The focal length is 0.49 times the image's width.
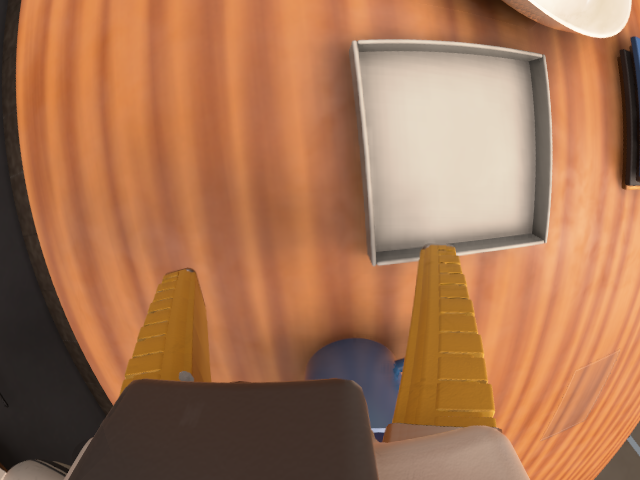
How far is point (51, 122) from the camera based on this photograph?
17.9 cm

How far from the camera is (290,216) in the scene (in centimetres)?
20.8

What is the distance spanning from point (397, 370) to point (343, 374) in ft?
0.154

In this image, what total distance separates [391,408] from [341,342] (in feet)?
0.245

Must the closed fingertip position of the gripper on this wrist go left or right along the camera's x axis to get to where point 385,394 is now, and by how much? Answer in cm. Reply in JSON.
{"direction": "right", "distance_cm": 4.8}

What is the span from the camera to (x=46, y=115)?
177 mm

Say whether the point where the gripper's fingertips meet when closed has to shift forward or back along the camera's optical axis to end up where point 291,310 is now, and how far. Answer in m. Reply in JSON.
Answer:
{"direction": "forward", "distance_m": 0.062}

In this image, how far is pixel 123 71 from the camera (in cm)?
17.2

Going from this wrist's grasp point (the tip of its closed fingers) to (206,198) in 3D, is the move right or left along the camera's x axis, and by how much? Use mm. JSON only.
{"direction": "left", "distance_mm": 72}

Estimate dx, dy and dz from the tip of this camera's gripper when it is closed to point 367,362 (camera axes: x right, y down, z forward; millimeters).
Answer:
(40, 64, 37)

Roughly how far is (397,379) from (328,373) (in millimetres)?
49

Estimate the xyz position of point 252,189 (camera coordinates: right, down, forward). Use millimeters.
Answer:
(-45, -34, 202)

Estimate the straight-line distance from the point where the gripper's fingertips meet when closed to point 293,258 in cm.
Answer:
5.1

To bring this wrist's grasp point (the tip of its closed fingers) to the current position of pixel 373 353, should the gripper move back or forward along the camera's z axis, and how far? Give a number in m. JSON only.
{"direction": "forward", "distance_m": 0.049}

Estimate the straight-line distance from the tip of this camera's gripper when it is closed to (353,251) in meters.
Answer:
0.058

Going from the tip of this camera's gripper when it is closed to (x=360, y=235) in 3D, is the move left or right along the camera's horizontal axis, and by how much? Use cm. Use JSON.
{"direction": "right", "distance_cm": 3.4}

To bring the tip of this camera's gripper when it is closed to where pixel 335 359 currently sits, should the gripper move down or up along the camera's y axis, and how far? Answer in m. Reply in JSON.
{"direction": "down", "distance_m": 0.065}

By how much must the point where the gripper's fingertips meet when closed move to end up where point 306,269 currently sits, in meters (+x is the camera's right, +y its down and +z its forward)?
(-0.003, -0.001, 0.052)

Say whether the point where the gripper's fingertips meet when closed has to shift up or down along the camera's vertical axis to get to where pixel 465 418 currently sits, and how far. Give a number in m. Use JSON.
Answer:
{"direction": "down", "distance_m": 0.017}

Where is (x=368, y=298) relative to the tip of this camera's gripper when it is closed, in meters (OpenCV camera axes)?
(0.043, 0.022, 0.060)
